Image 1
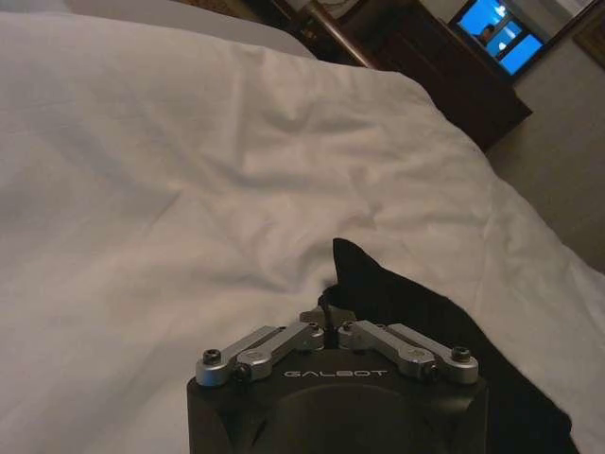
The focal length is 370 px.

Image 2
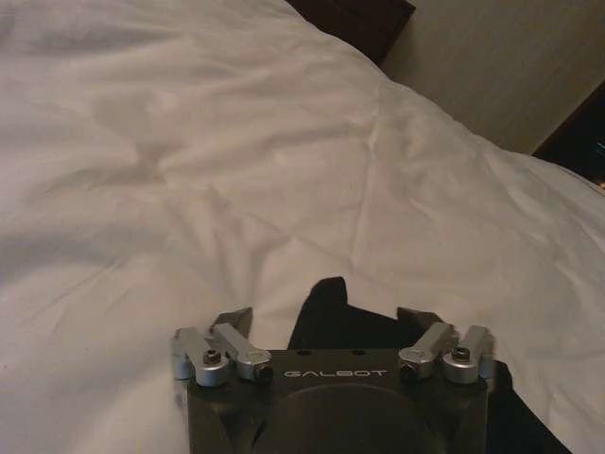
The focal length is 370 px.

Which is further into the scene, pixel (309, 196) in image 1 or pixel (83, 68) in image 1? pixel (309, 196) in image 1
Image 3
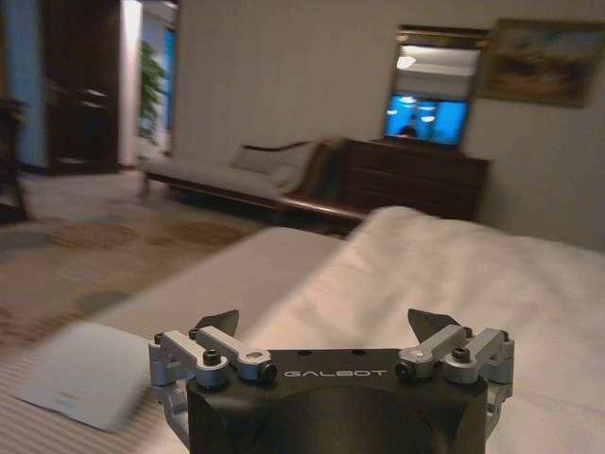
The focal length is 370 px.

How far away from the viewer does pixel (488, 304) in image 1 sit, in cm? 49.1
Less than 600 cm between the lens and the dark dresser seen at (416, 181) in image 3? yes
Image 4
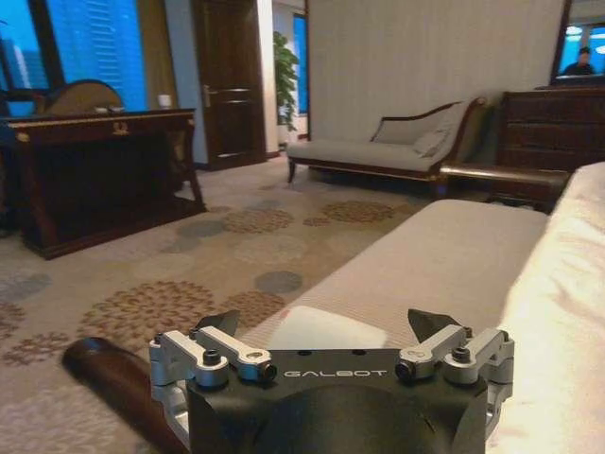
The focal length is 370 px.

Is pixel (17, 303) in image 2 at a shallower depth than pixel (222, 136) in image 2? yes
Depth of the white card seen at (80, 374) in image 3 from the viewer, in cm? 58.8
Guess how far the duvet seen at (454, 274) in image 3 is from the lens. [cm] 89.8
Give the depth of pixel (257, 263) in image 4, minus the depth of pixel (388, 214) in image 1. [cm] 156.2
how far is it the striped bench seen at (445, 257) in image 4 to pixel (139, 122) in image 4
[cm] 203.0
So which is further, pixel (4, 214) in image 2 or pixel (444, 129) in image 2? pixel (444, 129) in image 2
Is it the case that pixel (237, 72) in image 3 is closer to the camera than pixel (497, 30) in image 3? no
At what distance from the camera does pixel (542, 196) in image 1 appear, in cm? 306.7
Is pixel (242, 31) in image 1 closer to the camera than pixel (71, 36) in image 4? yes
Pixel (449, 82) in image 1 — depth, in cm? 265.0
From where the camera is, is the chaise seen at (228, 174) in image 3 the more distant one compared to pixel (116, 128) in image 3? no
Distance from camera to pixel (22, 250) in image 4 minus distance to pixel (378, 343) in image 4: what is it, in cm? 168.6
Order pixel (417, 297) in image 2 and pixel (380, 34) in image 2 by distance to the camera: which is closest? pixel (417, 297) in image 2
